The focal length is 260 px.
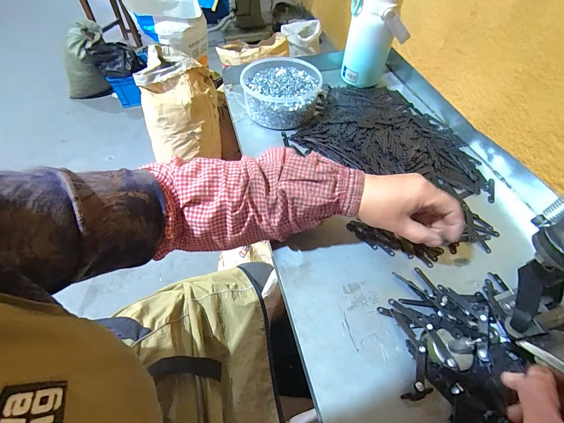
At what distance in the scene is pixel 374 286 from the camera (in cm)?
33.2

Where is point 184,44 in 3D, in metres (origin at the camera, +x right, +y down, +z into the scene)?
(-0.486, -0.830, 1.317)

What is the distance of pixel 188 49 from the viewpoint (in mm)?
1343

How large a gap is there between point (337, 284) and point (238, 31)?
2.789 meters

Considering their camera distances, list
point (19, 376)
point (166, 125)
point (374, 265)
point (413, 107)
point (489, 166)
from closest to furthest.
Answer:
1. point (19, 376)
2. point (374, 265)
3. point (489, 166)
4. point (413, 107)
5. point (166, 125)

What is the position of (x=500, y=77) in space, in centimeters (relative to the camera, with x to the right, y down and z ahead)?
(90.1, -55.3, 109.1)

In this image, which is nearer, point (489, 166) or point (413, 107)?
point (489, 166)

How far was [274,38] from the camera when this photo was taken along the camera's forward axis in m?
1.304

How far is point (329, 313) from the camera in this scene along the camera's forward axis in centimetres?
31.4

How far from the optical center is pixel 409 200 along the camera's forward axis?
0.279 m

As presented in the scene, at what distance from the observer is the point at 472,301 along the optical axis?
1.049ft

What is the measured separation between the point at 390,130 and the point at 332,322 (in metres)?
0.362

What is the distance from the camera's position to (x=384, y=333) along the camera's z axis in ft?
0.987

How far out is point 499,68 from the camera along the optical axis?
1.095 metres

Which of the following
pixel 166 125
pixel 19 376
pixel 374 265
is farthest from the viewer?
pixel 166 125

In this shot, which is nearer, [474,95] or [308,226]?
[308,226]

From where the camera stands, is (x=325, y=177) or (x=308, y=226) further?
(x=308, y=226)

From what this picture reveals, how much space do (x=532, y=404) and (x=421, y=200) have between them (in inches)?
7.11

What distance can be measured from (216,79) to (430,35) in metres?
1.153

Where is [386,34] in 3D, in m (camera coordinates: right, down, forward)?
(0.202, -0.341, 0.510)

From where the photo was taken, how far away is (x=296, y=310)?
314mm

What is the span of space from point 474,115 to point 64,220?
1.521 meters

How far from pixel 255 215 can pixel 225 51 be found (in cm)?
113.4
